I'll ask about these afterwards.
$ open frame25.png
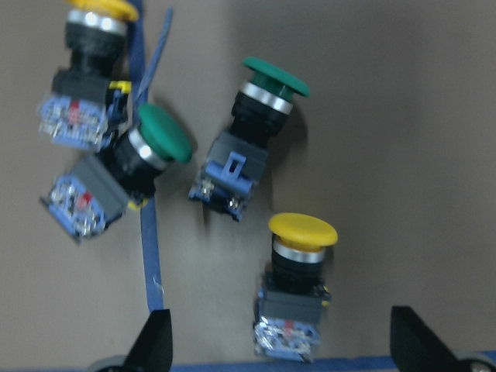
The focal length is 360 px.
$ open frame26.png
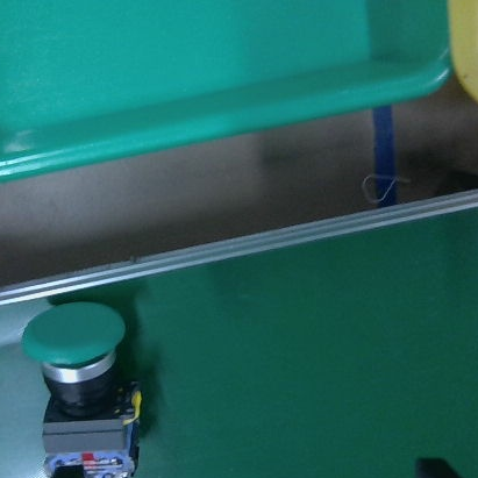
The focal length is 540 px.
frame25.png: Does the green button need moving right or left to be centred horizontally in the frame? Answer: Right
